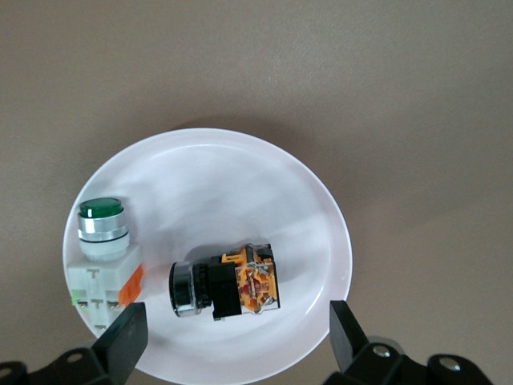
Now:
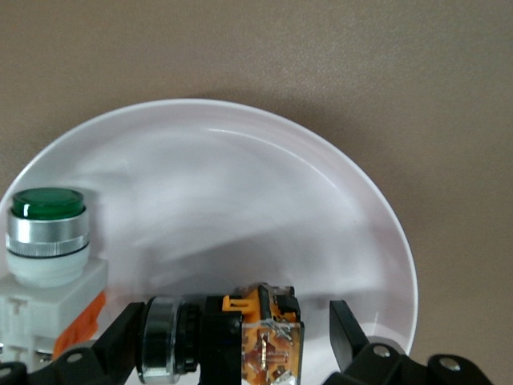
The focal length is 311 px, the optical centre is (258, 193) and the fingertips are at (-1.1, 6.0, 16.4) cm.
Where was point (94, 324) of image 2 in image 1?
[138, 286]
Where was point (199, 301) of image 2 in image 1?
[206, 260]
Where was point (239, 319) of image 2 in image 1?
[233, 266]
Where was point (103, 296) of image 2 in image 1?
[141, 268]
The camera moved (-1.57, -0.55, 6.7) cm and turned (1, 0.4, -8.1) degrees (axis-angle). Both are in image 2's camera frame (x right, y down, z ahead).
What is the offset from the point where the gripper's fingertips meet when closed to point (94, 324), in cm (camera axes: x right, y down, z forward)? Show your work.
Match in image 1: (138, 286)
Lens distortion: small
Corrected for the turn = (138, 286) rotated by (-1, -0.4, 8.1) degrees = (123, 274)
Disparity in y = 274 − 324 = -50 px
Pixels from centre = 274 − 193 = 81 px
Depth = (focal length × move down − pixels from centre × move ahead) ÷ disparity = (311 × (-0.55) − 81 × 6.7) ÷ (-50) = (-171.05 − 542.7) ÷ (-50) = -713.75 ÷ (-50) = 14.3 cm
Right of the camera = (x − centre x) × depth ÷ focal length = (94 − 258) × 14.3 ÷ 311 = -7.5 cm
Down from the camera = (y − centre y) × depth ÷ focal length = (324 − 193) × 14.3 ÷ 311 = 6.0 cm
From the fingertips = (right, down, depth) − fingertips = (-7.5, 6.0, 14.3) − (-1.1, 6.0, 16.4) = (-6.4, 0.0, -2.1) cm
Between the fingers? no
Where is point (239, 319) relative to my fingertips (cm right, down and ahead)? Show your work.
Match in image 1: (233, 266)
Lens distortion: small
Corrected for the turn = (233, 266) rotated by (-1, -0.4, 8.1) degrees = (220, 267)
Disparity in y = 267 − 319 = -52 px
Pixels from centre = 267 − 193 = 74 px
Depth = (focal length × move down − pixels from centre × move ahead) ÷ disparity = (311 × (-0.55) − 74 × 6.7) ÷ (-52) = (-171.05 − 495.8) ÷ (-52) = -666.85 ÷ (-52) = 12.8 cm
Right of the camera = (x − centre x) × depth ÷ focal length = (239 − 258) × 12.8 ÷ 311 = -0.8 cm
Down from the camera = (y − centre y) × depth ÷ focal length = (319 − 193) × 12.8 ÷ 311 = 5.2 cm
From the fingertips = (right, down, depth) − fingertips = (-0.8, 5.2, 12.8) − (-1.1, 6.0, 16.4) = (0.3, -0.8, -3.6) cm
Between the fingers? maybe
